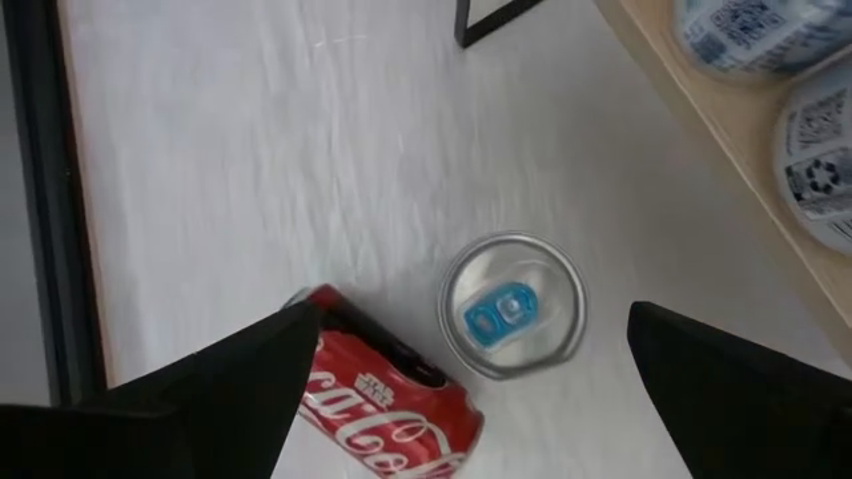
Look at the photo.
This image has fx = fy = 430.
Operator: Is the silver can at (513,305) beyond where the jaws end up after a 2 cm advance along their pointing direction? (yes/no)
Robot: yes
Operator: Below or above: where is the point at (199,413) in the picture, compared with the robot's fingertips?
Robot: below
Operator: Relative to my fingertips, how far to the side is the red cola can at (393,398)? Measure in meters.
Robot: left by 0.028 m
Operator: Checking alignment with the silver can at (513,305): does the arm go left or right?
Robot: right
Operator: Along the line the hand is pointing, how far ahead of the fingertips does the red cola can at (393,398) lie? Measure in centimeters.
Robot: 7.6 cm
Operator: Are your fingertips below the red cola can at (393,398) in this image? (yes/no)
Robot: no
